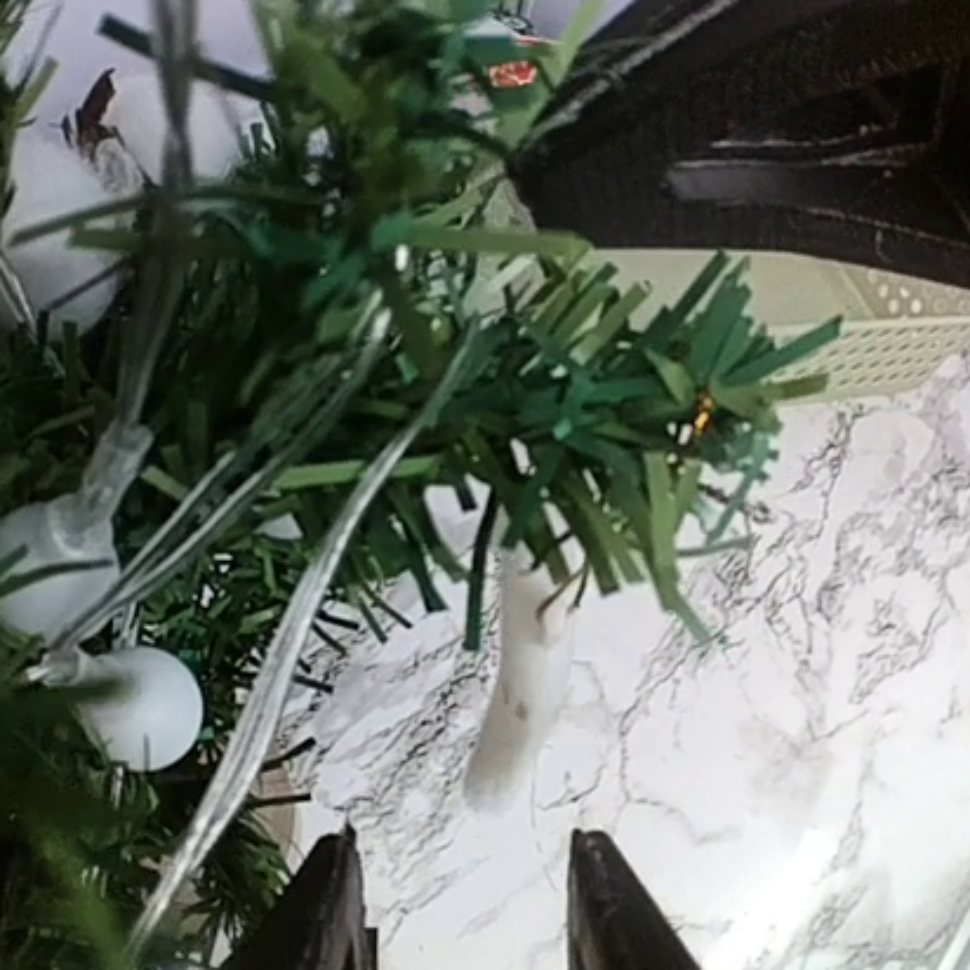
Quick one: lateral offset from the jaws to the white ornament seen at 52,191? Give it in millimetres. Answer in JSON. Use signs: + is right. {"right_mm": -65}
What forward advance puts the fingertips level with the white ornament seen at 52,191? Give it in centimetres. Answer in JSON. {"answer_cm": 5.4}
